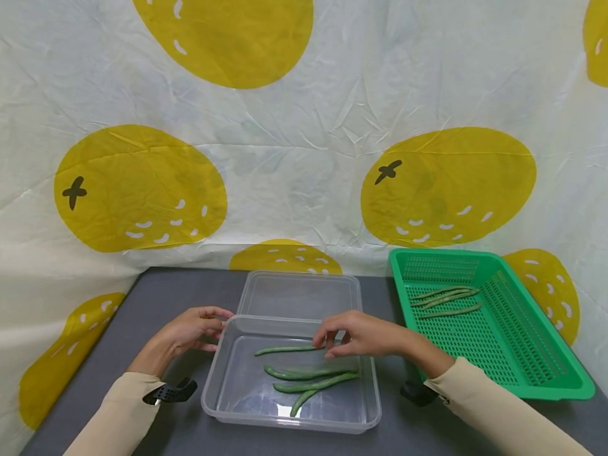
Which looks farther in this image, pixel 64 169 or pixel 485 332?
pixel 485 332

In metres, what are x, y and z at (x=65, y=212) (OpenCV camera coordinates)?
(-0.421, -0.031, 0.511)

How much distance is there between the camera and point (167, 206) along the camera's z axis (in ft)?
2.140

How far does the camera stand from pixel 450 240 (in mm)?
712

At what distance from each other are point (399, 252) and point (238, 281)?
0.412 meters

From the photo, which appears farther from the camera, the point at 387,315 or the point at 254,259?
the point at 254,259

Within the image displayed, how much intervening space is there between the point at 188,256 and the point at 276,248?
0.228 metres

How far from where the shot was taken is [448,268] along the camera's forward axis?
74.5cm

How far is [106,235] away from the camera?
619mm

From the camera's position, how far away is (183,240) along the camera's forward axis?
2.338 feet

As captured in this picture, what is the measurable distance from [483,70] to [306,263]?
1.828ft

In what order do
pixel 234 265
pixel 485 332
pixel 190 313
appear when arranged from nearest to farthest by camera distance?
pixel 190 313 → pixel 485 332 → pixel 234 265

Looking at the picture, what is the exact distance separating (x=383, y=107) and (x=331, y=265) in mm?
434

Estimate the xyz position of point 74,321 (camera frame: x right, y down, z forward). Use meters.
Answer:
(-0.423, 0.192, 0.534)

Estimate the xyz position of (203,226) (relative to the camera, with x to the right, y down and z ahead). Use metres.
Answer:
(-0.237, -0.003, 0.692)

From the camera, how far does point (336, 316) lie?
0.486 m

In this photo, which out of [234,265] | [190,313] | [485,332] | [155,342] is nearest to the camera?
[155,342]

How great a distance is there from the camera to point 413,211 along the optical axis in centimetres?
65.8

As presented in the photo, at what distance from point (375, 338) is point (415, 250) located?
0.329m

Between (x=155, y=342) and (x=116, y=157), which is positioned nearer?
(x=155, y=342)

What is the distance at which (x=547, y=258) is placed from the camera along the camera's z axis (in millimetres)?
672

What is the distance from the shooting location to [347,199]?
0.630 m

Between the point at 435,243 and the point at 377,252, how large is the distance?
5.48 inches
